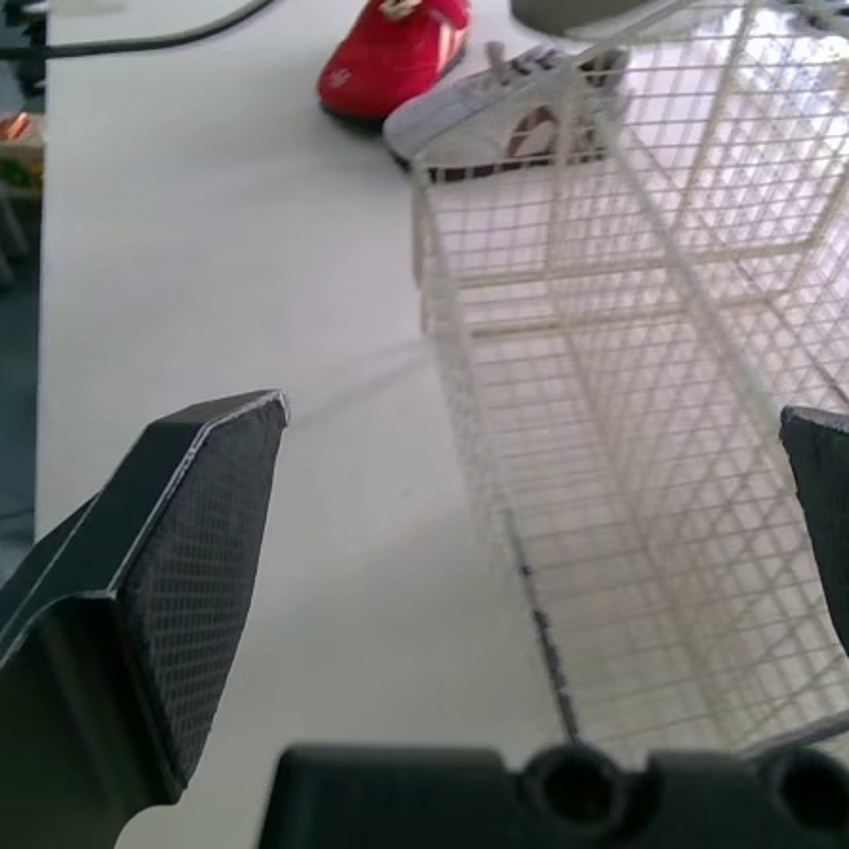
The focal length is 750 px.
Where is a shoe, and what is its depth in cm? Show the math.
Pixel: (404, 40)
Endpoints: (361, 15), (444, 72)
Size in the image = √((444 - 361)² + (72 - 15)²) = 101 px
True size ≈ 6.9 cm
Depth = focal length · true size / size in the image = 750 · 6.9 / 101 = 51.2 cm
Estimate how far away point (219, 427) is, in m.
0.080
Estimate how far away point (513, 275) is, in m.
0.389
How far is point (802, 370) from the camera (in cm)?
36.3
